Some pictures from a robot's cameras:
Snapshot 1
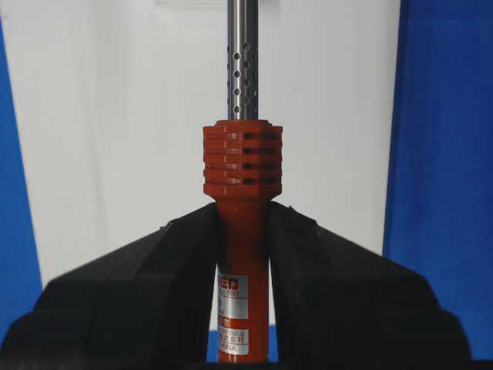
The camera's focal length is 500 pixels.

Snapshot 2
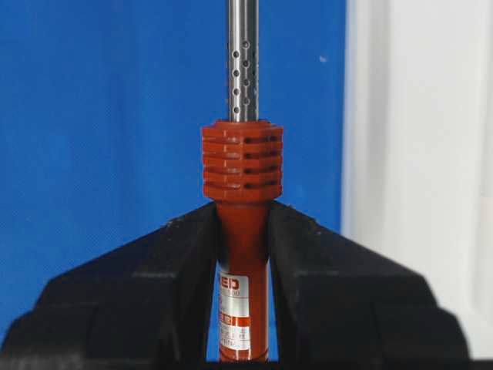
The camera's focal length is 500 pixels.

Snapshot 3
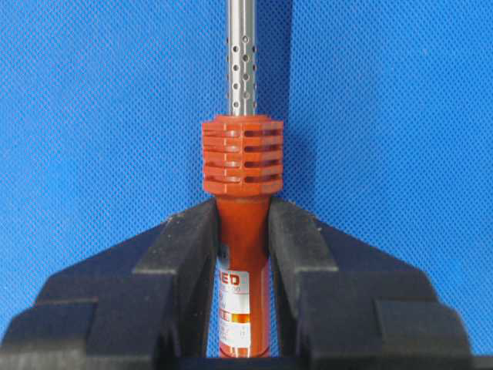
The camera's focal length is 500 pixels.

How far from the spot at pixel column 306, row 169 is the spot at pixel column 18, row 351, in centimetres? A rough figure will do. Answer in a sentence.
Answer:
The spot at pixel column 18, row 351 and the spot at pixel column 306, row 169 sit about 10 centimetres from each other.
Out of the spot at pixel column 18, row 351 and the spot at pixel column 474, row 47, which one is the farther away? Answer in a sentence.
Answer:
Between the spot at pixel column 18, row 351 and the spot at pixel column 474, row 47, the more distant from the lens is the spot at pixel column 474, row 47.
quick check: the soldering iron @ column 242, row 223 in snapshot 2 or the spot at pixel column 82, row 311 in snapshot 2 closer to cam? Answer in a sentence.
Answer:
Of the soldering iron @ column 242, row 223 in snapshot 2 and the spot at pixel column 82, row 311 in snapshot 2, the shallower in depth is the spot at pixel column 82, row 311 in snapshot 2.
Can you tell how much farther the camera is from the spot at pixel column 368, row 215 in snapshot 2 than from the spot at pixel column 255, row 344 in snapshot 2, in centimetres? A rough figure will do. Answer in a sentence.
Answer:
Compared with the spot at pixel column 255, row 344 in snapshot 2, the spot at pixel column 368, row 215 in snapshot 2 is farther from the lens by 14 centimetres.
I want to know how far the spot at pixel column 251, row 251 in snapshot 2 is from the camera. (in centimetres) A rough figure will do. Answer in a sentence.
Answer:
In camera coordinates, the spot at pixel column 251, row 251 in snapshot 2 has a depth of 15 centimetres.
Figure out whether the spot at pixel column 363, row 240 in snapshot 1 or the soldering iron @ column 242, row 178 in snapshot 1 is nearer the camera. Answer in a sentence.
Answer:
Out of the soldering iron @ column 242, row 178 in snapshot 1 and the spot at pixel column 363, row 240 in snapshot 1, closest to the camera is the soldering iron @ column 242, row 178 in snapshot 1.
